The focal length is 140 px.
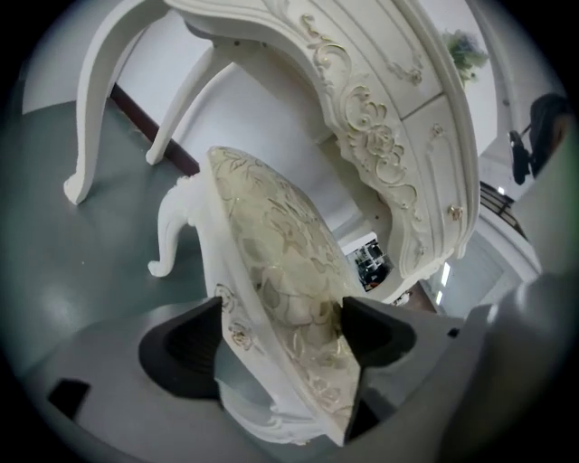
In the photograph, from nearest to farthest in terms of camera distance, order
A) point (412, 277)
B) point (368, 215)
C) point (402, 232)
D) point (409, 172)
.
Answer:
point (409, 172), point (402, 232), point (412, 277), point (368, 215)

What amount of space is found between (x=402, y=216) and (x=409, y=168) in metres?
0.079

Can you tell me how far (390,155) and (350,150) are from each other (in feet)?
0.179

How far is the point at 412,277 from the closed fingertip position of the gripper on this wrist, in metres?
0.420

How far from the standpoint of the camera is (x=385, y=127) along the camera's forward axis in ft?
0.384

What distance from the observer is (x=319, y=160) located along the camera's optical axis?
0.510 m

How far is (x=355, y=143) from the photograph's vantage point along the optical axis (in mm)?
134

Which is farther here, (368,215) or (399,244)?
(368,215)

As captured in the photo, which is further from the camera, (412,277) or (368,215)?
(368,215)

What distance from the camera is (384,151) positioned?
13.4cm

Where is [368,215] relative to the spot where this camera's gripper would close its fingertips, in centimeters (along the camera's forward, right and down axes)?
(43.8, 34.2, -12.2)

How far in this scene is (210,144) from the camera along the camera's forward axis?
50.1 centimetres

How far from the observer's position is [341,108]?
112 millimetres

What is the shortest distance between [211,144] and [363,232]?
32.06 inches

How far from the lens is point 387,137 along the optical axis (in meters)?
0.124

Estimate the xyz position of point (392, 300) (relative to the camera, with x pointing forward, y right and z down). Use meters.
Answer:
(0.357, 0.339, 0.229)

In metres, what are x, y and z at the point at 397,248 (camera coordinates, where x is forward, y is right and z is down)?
(0.236, 0.223, 0.035)

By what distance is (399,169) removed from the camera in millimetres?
147

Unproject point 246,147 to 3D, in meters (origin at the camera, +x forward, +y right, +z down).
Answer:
(0.509, -0.178, -0.351)

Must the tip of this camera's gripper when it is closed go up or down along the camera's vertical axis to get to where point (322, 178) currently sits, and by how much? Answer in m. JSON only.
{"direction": "up", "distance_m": 0.283}

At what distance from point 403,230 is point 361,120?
19.5 centimetres

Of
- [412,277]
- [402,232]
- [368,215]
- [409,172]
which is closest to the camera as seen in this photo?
[409,172]

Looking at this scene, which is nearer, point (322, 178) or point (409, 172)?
point (409, 172)

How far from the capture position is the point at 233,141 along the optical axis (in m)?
0.493

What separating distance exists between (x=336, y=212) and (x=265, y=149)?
0.445 meters

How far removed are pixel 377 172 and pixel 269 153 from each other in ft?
1.590
